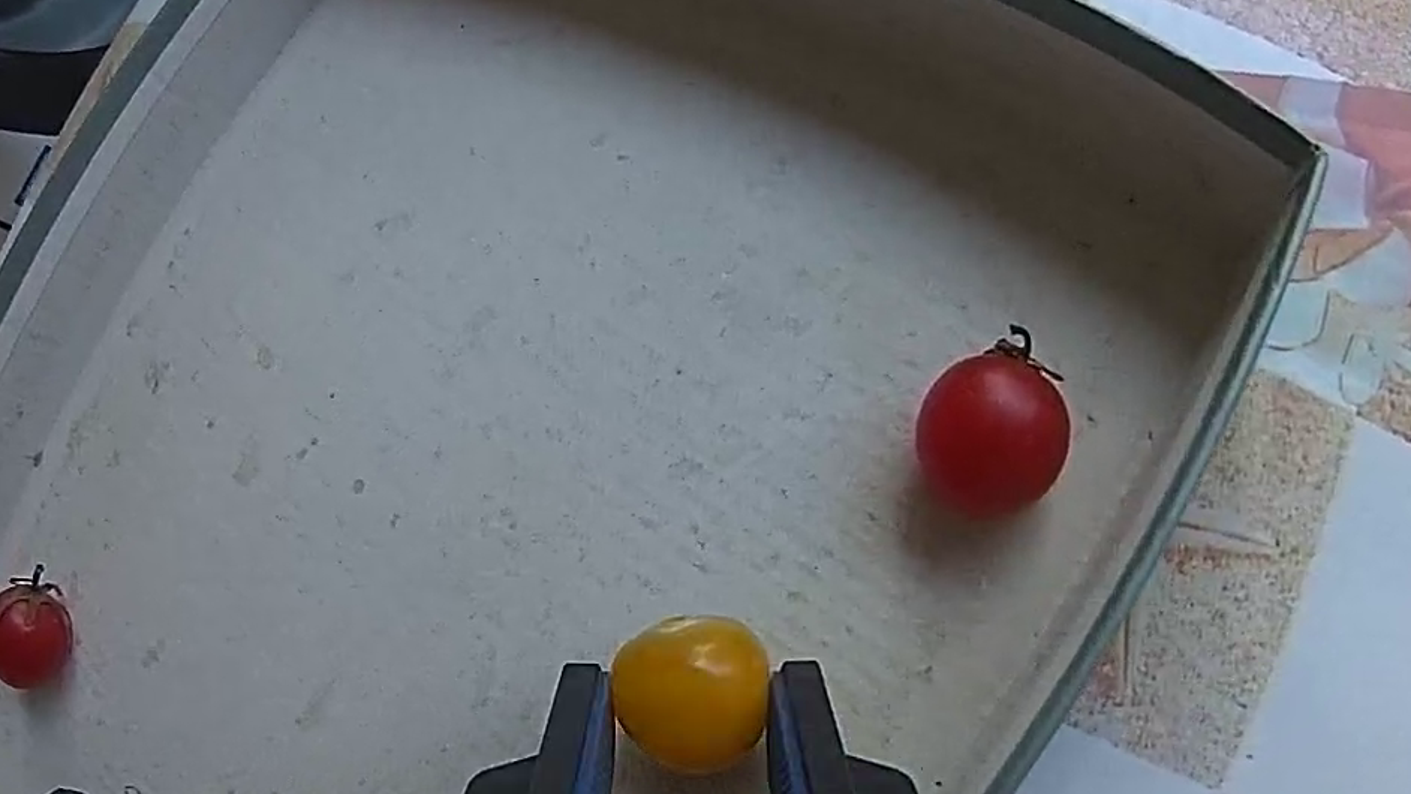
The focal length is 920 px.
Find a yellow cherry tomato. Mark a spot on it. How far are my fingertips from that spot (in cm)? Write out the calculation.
Where the fingertips would meet: pixel (692, 716), depth ≈ 12.9 cm
Yellow cherry tomato: pixel (686, 680), depth ≈ 11.5 cm
Ahead = object depth − fingertip depth = 11.5 − 12.9 = -1.4 cm
Right of the fingertips ≈ -0.1 cm
Down from the fingertips ≈ -0.9 cm
Distance = √(ahead² + right² + down²) = √((-1.4)² + (-0.1)² + (-0.9)²) = 1.7 cm
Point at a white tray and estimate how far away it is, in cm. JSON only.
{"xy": [502, 274], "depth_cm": 15.9}
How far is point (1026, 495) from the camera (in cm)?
11.8
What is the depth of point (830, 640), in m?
0.133
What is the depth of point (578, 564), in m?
0.145
